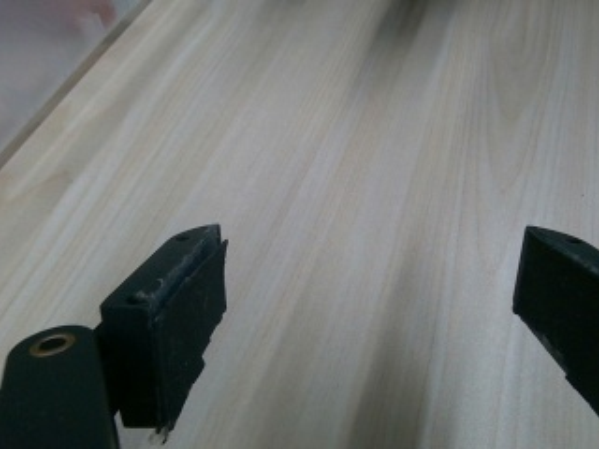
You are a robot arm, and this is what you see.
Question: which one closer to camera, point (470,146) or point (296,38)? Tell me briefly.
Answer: Point (470,146), it seems.

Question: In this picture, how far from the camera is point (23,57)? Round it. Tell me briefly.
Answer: Approximately 6 inches.

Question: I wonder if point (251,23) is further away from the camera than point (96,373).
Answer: yes

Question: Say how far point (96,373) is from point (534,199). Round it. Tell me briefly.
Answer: approx 6 inches

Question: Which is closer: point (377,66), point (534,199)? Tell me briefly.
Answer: Point (534,199) is the nearer one.

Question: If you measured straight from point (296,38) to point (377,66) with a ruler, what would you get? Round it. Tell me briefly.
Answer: Approximately 2 inches.

